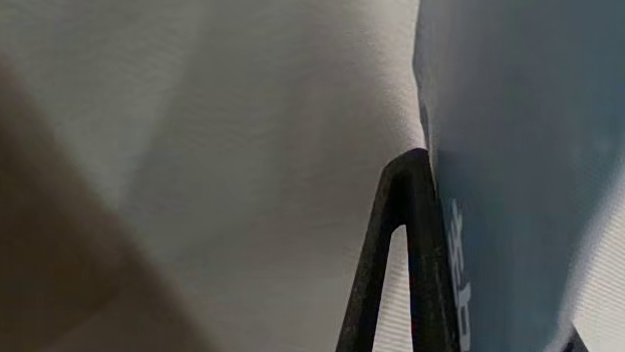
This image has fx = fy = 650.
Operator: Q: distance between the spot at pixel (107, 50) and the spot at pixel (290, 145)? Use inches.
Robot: 1.7
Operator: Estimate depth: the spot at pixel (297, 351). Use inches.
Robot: 6.7
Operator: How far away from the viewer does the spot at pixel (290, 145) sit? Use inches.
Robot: 5.9
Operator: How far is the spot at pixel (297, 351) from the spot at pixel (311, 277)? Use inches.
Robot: 0.8
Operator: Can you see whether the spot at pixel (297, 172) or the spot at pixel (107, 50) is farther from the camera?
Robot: spot at pixel (297, 172)
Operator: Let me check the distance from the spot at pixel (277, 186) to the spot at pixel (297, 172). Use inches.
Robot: 0.2
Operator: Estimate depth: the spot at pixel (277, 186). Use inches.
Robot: 6.0
